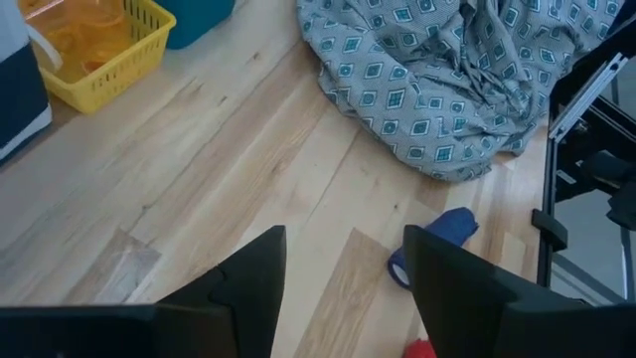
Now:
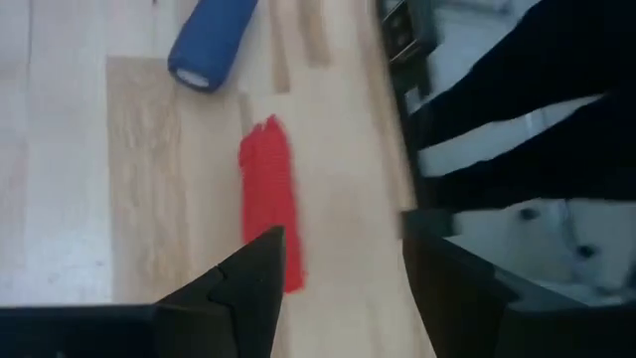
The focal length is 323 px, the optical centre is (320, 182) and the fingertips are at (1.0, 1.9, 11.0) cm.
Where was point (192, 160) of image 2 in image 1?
[369, 328]
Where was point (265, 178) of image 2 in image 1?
out of view
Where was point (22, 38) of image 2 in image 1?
[318, 196]
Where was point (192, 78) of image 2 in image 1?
[399, 274]
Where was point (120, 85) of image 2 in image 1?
[353, 248]
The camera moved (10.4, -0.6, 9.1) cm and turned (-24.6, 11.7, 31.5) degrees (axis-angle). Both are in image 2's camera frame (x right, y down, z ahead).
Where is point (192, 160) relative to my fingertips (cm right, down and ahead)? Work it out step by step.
Match in image 1: (369, 328)
Lens distortion: small
With the camera's turn undone = (369, 328) rotated by (24.6, -11.7, -31.5) degrees = (330, 160)
Shift in x = 330 - 192 = 138 px
Pixels from centre = 330 - 320 = 10 px
Depth = (focal length * move right - pixels from centre * move ahead) / shift = (323 * 10.4 - 10 * 9.1) / 138 = (3359.2 - 91) / 138 = 3268.2 / 138 = 23.7 cm
Right of the camera = (x - centre x) * depth / focal length = (192 - 320) * 23.7 / 323 = -9.4 cm
Down from the camera = (y - centre y) * depth / focal length = (160 - 182) * 23.7 / 323 = -1.6 cm
From the fingertips = (right, down, depth) - fingertips = (-9.4, -1.6, 23.7) - (1.0, 1.9, 11.0) = (-10.4, -3.5, 12.7) cm
Between the fingers? no
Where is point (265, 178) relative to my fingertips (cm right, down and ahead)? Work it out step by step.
Match in image 1: out of view, so can't triangulate
Estimated depth ~ 21.2 cm
Right of the camera = (x - centre x) * depth / focal length = (265 - 320) * 21.2 / 323 = -3.6 cm
Down from the camera = (y - centre y) * depth / focal length = (178 - 182) * 21.2 / 323 = -0.3 cm
From the fingertips = (right, down, depth) - fingertips = (-3.6, -0.3, 21.2) - (1.0, 1.9, 11.0) = (-4.6, -2.2, 10.2) cm
Between the fingers? no
